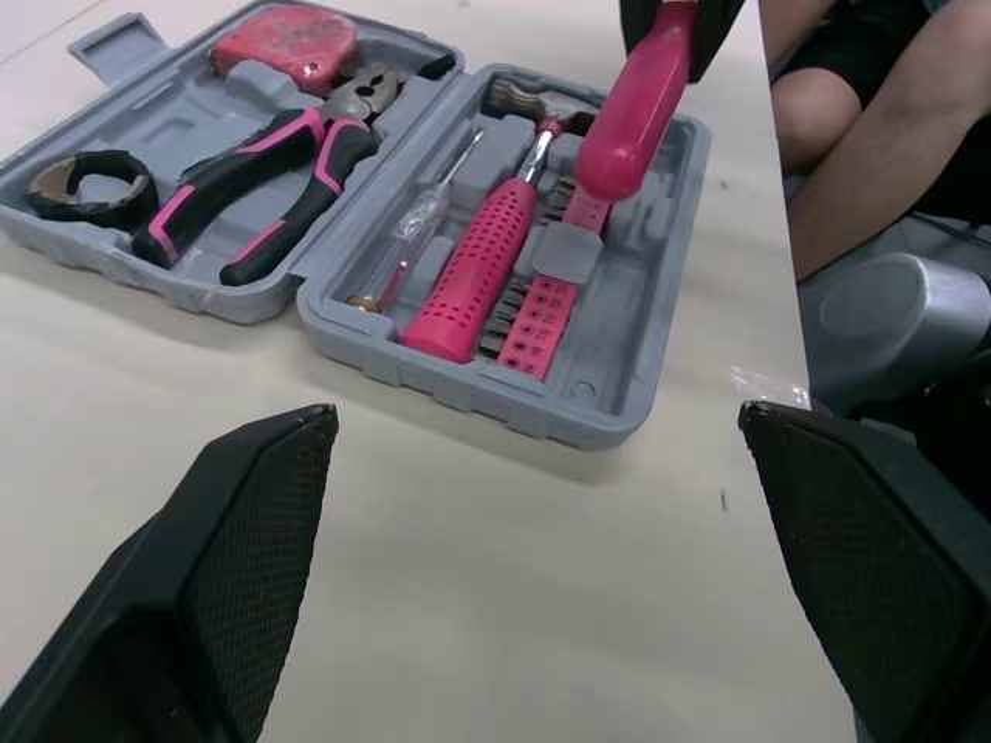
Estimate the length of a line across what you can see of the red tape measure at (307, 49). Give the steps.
True size ~ 5.8 cm
Endpoints: (229, 34), (351, 58)
Size in pixels = sqrt((351 - 229)**2 + (58 - 34)**2) = 124 px
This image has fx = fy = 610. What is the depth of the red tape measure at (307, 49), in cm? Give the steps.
Distance from the camera = focal length * true size / size in pixels = 610 * 5.8 / 124 = 28.5 cm
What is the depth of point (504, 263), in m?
0.217
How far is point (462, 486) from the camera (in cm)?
16.7
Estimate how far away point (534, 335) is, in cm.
19.2
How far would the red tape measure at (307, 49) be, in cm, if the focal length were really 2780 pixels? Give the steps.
Distance from the camera = focal length * true size / size in pixels = 2780 * 5.8 / 124 = 130.0 cm
